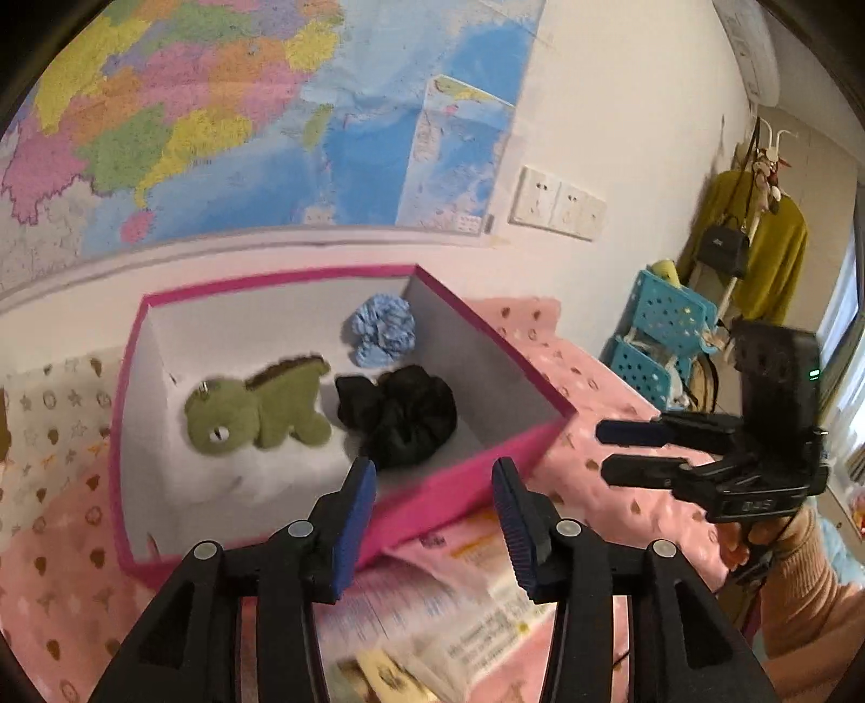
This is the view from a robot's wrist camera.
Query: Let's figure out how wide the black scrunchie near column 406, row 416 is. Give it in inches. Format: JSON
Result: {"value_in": 3.9}
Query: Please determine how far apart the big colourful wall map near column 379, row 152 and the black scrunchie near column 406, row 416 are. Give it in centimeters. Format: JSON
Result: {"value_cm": 26.0}
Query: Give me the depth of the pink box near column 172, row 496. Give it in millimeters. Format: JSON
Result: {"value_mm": 188}
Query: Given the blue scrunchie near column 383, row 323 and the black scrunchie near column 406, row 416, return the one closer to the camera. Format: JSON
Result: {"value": "black scrunchie"}
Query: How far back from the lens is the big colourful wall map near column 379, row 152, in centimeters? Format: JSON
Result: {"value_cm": 27.3}
